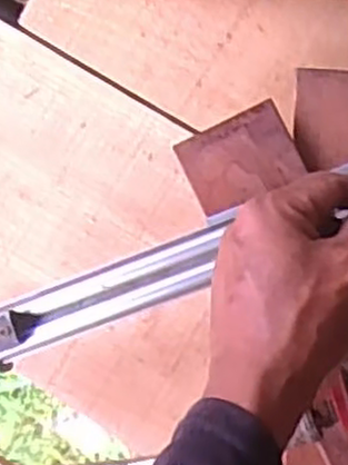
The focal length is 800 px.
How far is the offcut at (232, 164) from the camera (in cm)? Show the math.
Opposite edges: (189, 184), (290, 134)
Real span ≈ 6.5 cm
Span in pixels = √((290 - 189)² + (184 - 134)²) = 113 px
Distance from the camera = focal length × real span / span in pixels = 800 × 6.5 / 113 = 46.0 cm
